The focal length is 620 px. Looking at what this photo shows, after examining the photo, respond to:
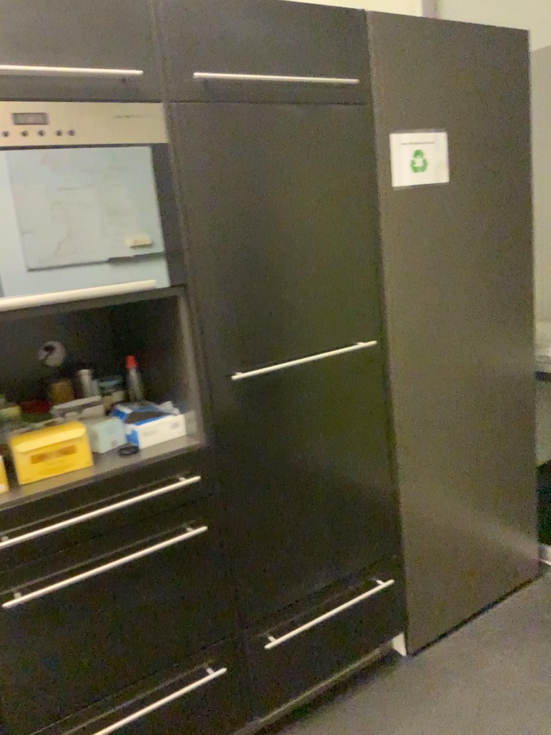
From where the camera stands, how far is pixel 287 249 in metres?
1.51

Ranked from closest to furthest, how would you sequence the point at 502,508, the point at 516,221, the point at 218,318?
the point at 218,318, the point at 516,221, the point at 502,508

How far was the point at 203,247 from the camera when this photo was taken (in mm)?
1389

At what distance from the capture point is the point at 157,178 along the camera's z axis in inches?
51.4

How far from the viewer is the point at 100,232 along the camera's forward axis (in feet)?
4.16

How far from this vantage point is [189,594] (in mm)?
1483

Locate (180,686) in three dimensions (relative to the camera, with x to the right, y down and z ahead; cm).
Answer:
(-23, 80, 150)

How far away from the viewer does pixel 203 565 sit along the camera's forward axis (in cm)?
150

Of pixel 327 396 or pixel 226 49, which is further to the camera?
pixel 327 396

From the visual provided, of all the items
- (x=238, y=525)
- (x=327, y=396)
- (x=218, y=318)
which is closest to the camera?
(x=218, y=318)

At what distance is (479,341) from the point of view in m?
1.97

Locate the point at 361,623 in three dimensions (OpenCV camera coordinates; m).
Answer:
(0.26, 0.78, 1.83)

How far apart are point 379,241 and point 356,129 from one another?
295mm

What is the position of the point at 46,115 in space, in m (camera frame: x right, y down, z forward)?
(-0.44, -0.47, 1.18)

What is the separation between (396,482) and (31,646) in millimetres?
1056

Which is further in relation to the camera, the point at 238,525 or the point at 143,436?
the point at 238,525

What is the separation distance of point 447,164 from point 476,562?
4.30 feet

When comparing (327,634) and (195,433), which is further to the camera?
(327,634)

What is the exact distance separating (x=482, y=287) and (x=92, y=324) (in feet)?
3.96

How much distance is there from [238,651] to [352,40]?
1578 millimetres

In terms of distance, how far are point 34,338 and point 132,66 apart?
83 cm

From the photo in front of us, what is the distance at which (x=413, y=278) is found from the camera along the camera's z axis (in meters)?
1.76

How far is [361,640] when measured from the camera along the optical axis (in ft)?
6.03
